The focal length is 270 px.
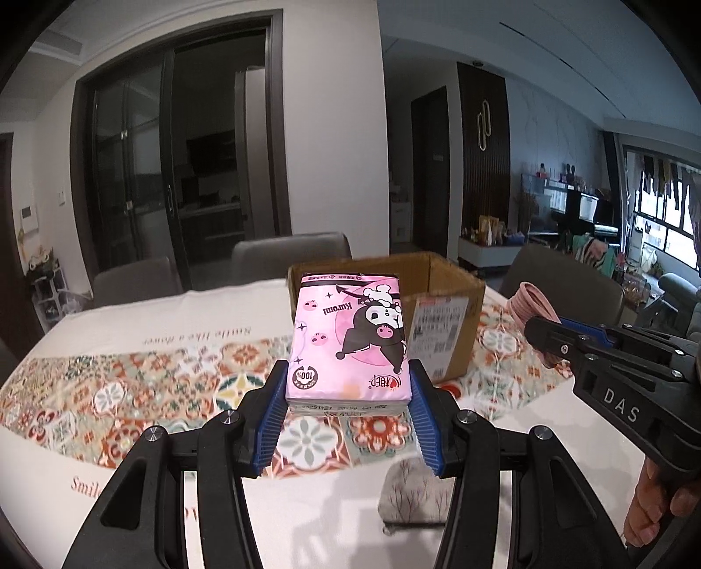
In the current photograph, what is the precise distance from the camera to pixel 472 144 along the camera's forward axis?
2.156m

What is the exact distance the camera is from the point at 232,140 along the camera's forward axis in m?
2.853

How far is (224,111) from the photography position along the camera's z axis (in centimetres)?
260.7

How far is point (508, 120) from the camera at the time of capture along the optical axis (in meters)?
2.069

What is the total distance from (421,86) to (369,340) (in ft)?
11.933

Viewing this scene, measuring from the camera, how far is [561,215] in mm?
2655

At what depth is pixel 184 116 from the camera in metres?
2.429

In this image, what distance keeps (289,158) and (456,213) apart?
1953 millimetres

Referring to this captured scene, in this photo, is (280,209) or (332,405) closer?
(332,405)

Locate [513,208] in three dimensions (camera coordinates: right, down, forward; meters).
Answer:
(1.886, -1.015, 2.525)

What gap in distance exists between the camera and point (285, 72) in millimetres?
1081

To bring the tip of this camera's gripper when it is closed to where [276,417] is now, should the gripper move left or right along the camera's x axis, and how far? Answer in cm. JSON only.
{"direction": "left", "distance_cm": 2.5}

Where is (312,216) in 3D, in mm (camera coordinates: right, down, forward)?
(-201, -462, 1483)

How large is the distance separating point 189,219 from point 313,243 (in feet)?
9.915

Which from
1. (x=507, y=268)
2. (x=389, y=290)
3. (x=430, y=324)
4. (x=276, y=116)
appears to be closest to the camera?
(x=389, y=290)

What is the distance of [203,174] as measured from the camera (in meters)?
2.998

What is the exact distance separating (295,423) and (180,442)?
27.8 cm

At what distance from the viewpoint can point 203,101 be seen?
2335 mm

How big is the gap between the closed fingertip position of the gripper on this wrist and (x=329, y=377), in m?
0.029

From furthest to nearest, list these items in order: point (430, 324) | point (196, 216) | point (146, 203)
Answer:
point (196, 216) → point (146, 203) → point (430, 324)

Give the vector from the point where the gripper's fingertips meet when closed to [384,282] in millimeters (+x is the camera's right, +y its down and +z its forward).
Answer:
(19, -43, 6)

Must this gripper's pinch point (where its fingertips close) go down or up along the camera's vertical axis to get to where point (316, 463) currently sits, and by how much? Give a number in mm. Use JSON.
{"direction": "down", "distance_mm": 150}

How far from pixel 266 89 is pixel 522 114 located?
109.99 inches

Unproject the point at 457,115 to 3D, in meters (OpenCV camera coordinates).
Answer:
(1.118, -1.846, 2.107)

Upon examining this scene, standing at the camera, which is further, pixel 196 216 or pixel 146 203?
pixel 196 216

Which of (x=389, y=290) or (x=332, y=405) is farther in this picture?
(x=389, y=290)

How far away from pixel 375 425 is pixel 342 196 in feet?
4.516
